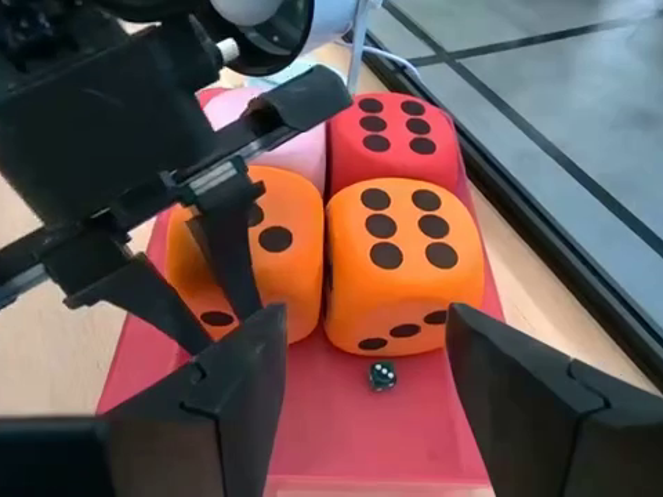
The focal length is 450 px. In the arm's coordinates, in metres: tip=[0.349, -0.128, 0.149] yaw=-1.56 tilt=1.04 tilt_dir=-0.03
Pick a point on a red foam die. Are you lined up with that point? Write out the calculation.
Red foam die: at (388, 133)
Where the gripper would land if lowered vertically: (325, 476)
Offset right in the picture ≈ 0.031 m
Offset up in the picture ≈ 0.183 m
Picture right, in the arm's axes = (cos(yaw), sin(yaw)) = (cos(-1.56), sin(-1.56)) = (0.011, -1.000)
Picture up, in the arm's axes = (-sin(yaw), cos(yaw)) = (1.000, 0.011)
Move = offset right × picture right + offset up × picture up = 0.031 × (0.011, -1.000) + 0.183 × (1.000, 0.011) = (0.183, -0.029) m
Target = tip + move = (0.349, -0.128) + (0.183, -0.029) = (0.532, -0.157) m
Distance to move = √(0.183² + (-0.029)²) = 0.185 m
Lined up (within 0.02 m)? 0.185 ≥ 0.02, so no
